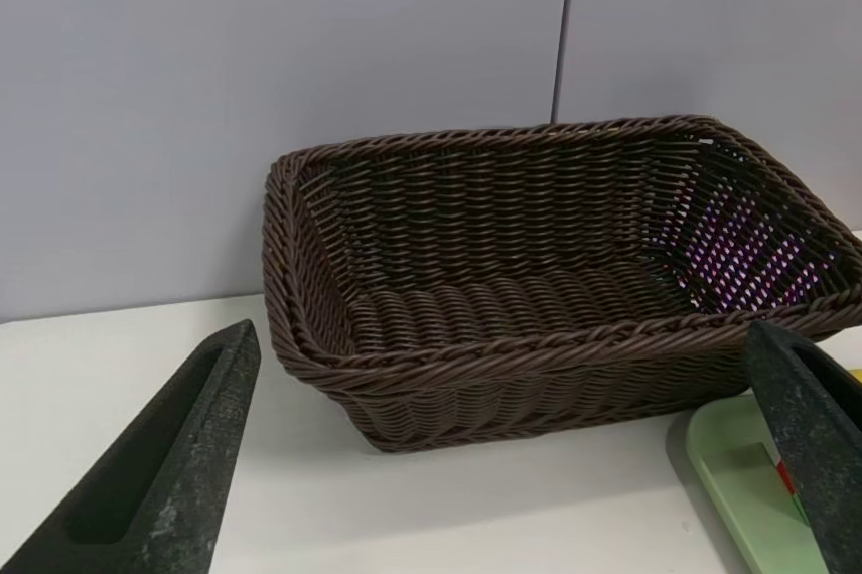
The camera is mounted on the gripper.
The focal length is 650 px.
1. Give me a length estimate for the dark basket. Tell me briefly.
The longest visible dimension of the dark basket is 29.5 cm.
